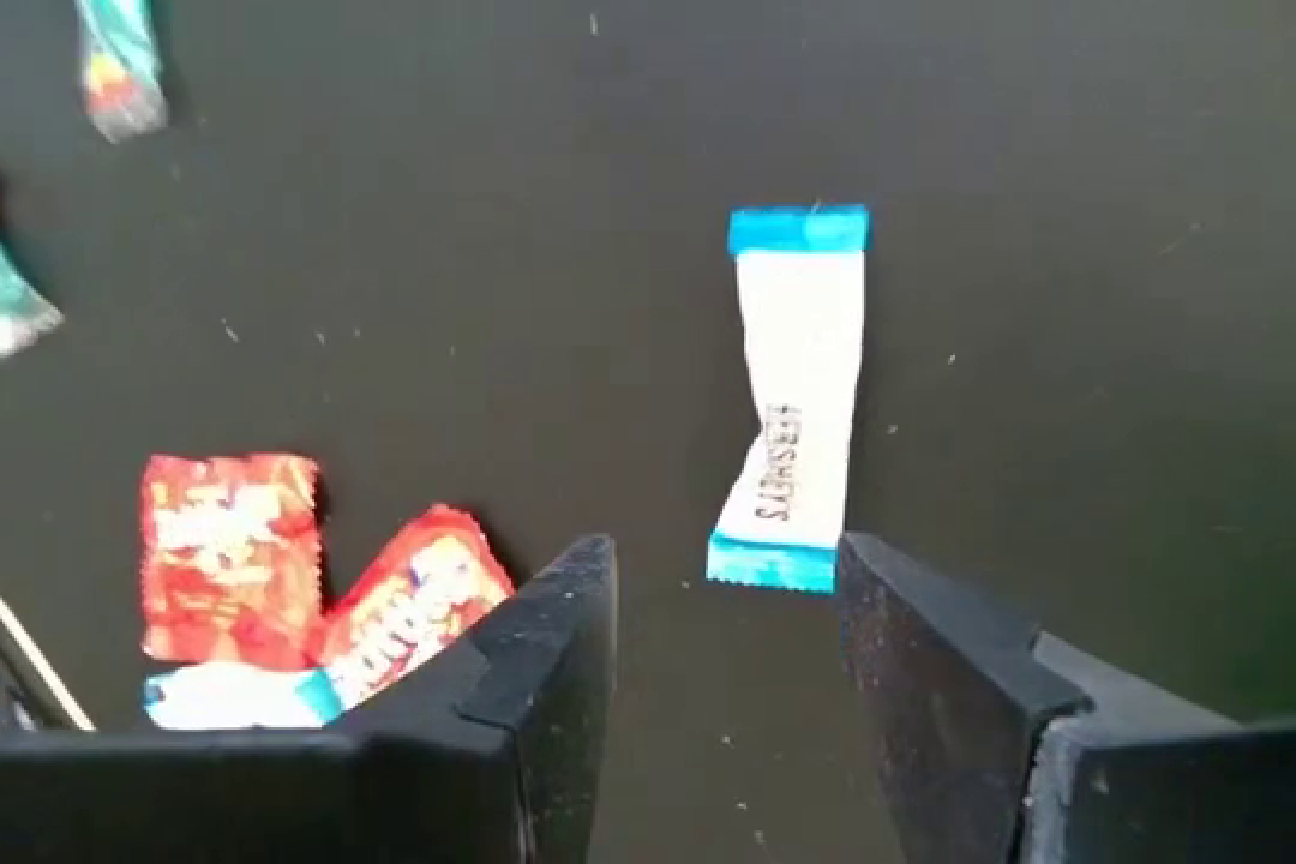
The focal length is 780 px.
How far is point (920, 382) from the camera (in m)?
0.195
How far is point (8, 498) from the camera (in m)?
0.324
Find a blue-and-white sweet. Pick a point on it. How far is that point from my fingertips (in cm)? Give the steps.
Where the fingertips would meet: pixel (739, 565), depth ≈ 10.9 cm
Blue-and-white sweet: pixel (793, 394), depth ≈ 18.9 cm
Ahead = object depth - fingertip depth = 18.9 - 10.9 = 8.0 cm
Right of the fingertips ≈ 2.1 cm
Down from the fingertips ≈ -2.8 cm
Distance = sqrt(ahead^2 + right^2 + down^2) = sqrt(8.0^2 + 2.1^2 + (-2.8)^2) = 8.7 cm
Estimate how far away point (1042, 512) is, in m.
0.188
